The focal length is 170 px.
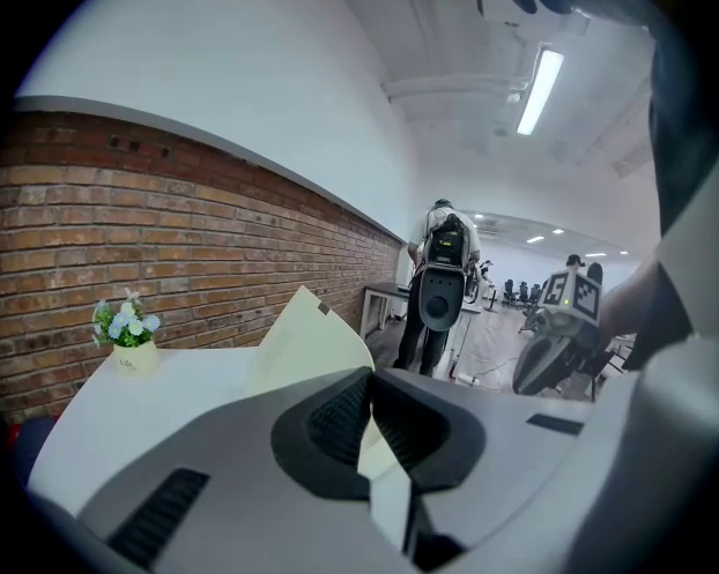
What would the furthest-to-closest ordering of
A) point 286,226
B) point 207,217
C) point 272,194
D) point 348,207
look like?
point 348,207 → point 286,226 → point 272,194 → point 207,217

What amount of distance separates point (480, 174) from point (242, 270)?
11.506 ft

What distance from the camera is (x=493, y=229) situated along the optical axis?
428.3 cm

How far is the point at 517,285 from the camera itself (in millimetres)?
4235

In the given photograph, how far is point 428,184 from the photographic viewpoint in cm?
270.9

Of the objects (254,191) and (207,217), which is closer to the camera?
(207,217)

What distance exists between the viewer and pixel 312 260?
115.5 cm

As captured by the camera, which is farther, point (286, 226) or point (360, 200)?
point (360, 200)

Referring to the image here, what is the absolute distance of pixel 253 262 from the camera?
77.7cm

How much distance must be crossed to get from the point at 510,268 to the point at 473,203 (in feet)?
10.877

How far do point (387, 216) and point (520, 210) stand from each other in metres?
2.409

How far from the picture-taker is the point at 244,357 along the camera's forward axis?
17.90 inches

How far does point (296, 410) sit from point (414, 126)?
3230mm

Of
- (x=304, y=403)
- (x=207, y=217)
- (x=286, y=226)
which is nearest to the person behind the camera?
(x=304, y=403)

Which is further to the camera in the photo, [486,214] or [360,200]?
[486,214]

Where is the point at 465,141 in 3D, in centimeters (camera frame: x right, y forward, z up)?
(168.8, 203.4, 235.7)

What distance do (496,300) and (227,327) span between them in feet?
21.013

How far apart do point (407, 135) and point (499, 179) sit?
67.40 inches

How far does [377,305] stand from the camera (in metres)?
2.424

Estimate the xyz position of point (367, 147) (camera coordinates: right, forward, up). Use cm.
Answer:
(5.2, 117.0, 112.0)

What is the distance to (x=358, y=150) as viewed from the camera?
1097 mm

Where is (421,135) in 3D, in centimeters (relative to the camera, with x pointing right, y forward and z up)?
(97.9, 218.2, 245.1)

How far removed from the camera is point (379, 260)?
2.257 metres
